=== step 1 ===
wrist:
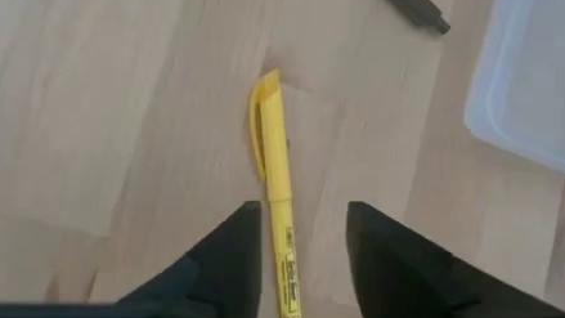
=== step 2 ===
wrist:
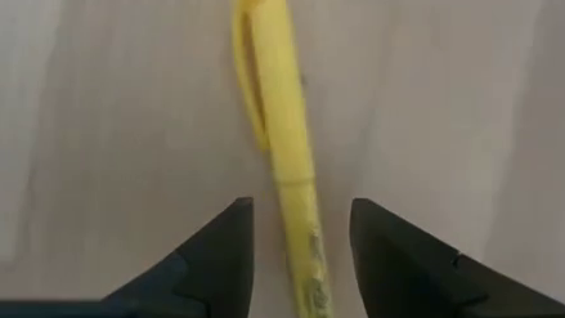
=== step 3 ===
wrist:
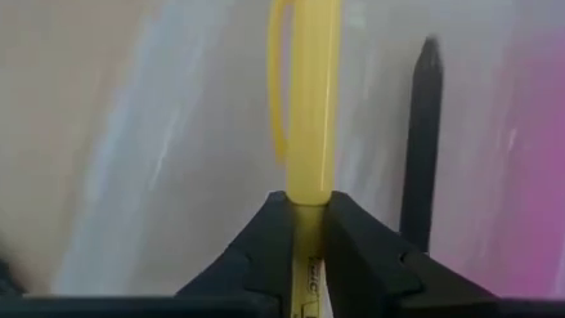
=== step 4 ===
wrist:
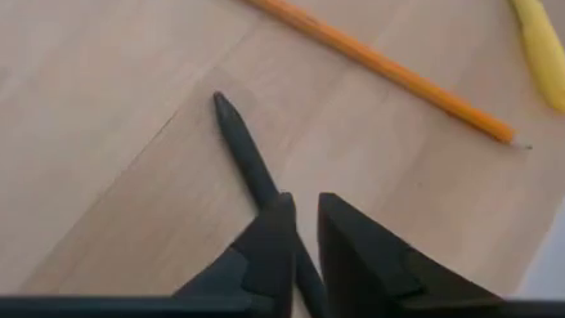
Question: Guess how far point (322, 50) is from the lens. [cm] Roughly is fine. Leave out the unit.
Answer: 19

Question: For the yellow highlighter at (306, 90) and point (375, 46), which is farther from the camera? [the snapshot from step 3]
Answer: point (375, 46)

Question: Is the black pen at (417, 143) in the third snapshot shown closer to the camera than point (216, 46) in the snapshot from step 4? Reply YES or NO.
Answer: YES

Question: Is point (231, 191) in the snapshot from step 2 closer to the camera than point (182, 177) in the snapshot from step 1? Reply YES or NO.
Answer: YES

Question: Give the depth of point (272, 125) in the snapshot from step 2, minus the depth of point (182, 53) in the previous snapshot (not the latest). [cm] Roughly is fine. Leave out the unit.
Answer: -2

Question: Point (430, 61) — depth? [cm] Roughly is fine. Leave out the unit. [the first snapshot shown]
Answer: 23

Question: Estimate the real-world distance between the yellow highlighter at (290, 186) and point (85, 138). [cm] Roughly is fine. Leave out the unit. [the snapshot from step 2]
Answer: 6

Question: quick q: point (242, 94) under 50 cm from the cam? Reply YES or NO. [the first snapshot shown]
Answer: YES

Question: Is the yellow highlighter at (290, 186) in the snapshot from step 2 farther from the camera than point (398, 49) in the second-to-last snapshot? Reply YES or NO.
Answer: NO

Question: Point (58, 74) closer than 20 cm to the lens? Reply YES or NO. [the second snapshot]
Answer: YES

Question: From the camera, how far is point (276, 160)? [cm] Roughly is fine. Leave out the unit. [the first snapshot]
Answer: 20

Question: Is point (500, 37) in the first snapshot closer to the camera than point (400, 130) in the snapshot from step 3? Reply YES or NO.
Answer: NO

